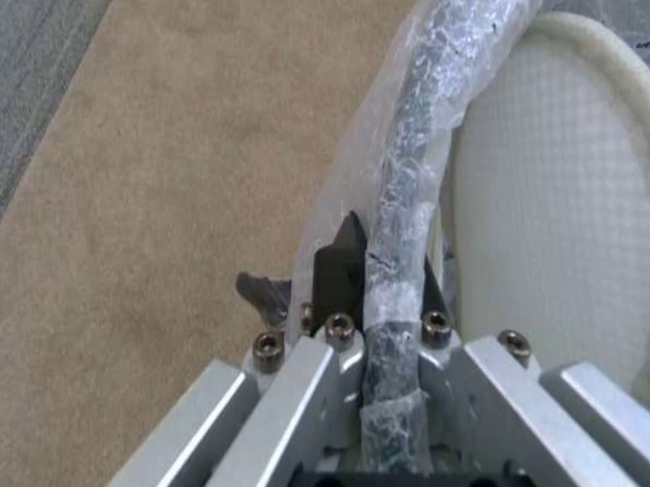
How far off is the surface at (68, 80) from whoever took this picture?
59.4 cm
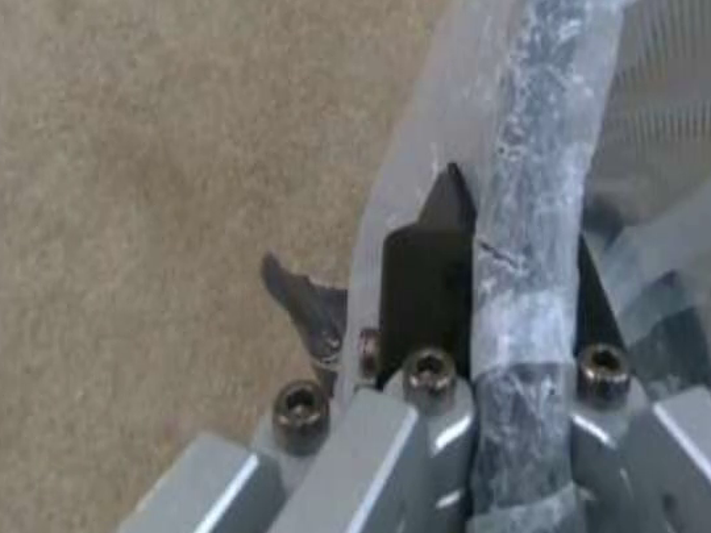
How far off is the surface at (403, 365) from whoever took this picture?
10.5 cm
